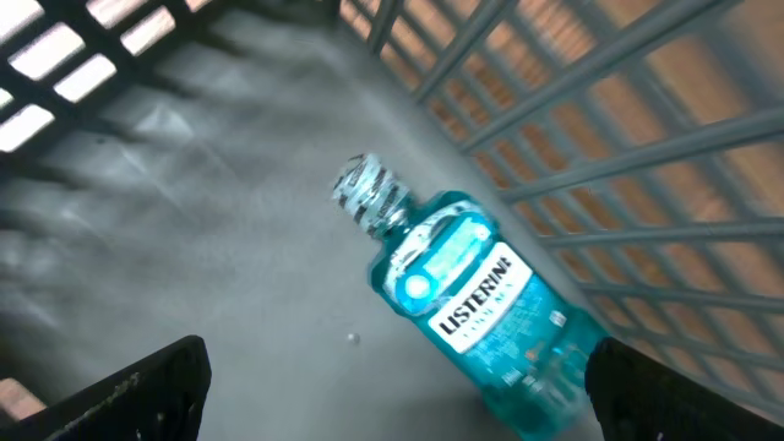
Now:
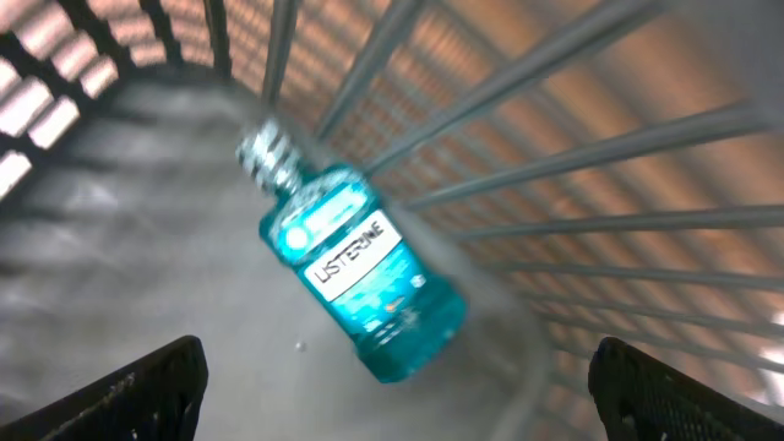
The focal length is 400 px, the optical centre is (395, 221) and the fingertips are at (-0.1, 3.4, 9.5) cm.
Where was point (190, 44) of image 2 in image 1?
out of view
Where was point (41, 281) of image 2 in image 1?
[99, 201]
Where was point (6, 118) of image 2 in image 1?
[101, 8]
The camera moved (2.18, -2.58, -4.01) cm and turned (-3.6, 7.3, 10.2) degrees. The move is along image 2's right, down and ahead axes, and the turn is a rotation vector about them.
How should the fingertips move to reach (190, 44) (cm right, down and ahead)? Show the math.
Match in image 1: out of view, so can't triangulate
Depth by eye: about 21.2 cm
Right of the camera: about -11.0 cm
Down from the camera: about -9.5 cm
Offset = (right, down, depth) - fingertips = (-11.0, -9.5, 21.2) - (-0.1, 3.4, 9.5) = (-10.9, -12.9, 11.7) cm
Between the fingers? no
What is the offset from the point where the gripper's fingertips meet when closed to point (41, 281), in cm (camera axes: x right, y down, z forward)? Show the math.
Match in image 1: (99, 201)
Lens distortion: small
Without the rotation = (99, 201) rotated by (3.6, -7.3, -10.2) degrees = (10, 236)
Disparity in y = 236 - 281 = -45 px
Pixels from centre = 236 - 221 = 15 px
Depth = (focal length * move down - pixels from centre * move ahead) / disparity = (400 * (-2.58) - 15 * (-4.01)) / (-45) = (-1032 - (-60.15)) / (-45) = -971.85 / (-45) = 21.6 cm
Right of the camera: about -19.4 cm
Down from the camera: about 3.3 cm
Offset = (right, down, depth) - fingertips = (-19.4, 3.3, 21.6) - (-0.1, 3.4, 9.5) = (-19.3, -0.1, 12.1) cm
Between the fingers? no
